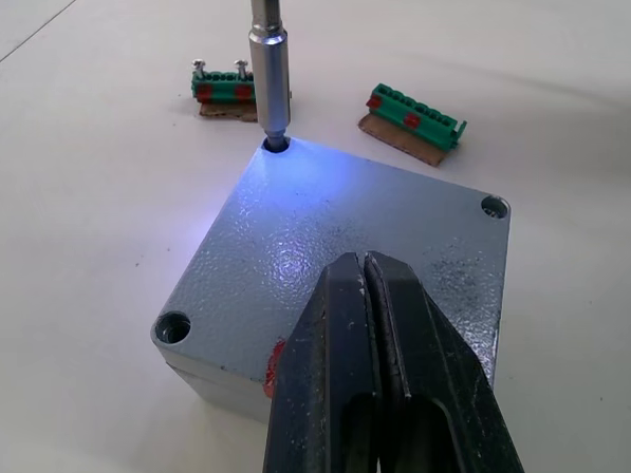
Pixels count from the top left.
- range offset pixel (321, 269) behind pixel (432, 351): 44 mm.
- range offset pixel (123, 432) behind pixel (383, 263): 24 mm.
- range offset pixel (37, 302) behind pixel (459, 266): 34 mm.
- direct distance pixel (321, 269)–pixel (123, 432): 77 mm.
- estimated depth of pixel (505, 252): 109 mm.
- pixel (459, 266) to pixel (505, 252) straight line: 14 mm.
